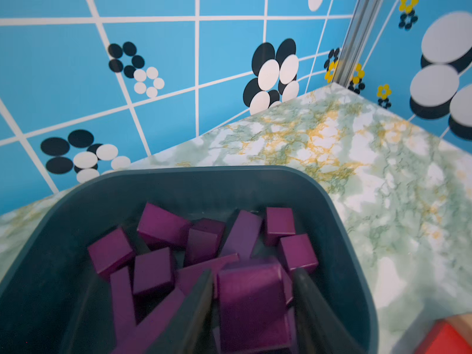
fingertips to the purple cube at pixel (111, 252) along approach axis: 6 centimeters
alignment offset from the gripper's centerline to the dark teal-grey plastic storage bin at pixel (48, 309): 15 centimeters to the left; 7 centimeters down
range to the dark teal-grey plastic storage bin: 15 centimeters
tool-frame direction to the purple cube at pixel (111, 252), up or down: Down
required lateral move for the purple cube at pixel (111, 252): Left
